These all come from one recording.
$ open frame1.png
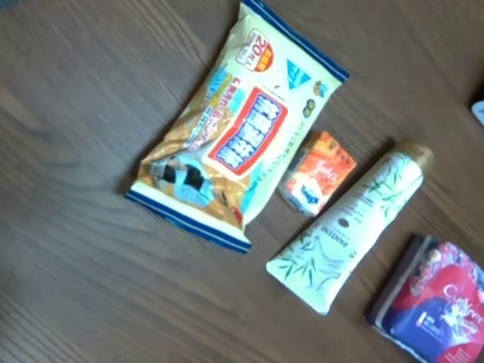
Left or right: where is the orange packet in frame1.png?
right
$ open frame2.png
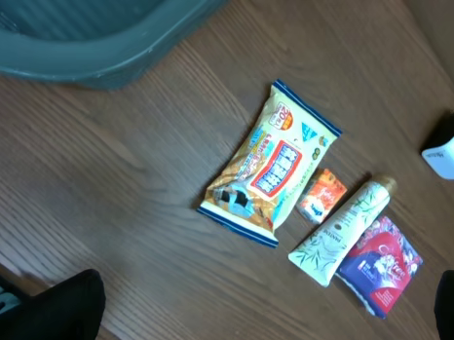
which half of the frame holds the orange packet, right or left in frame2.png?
right
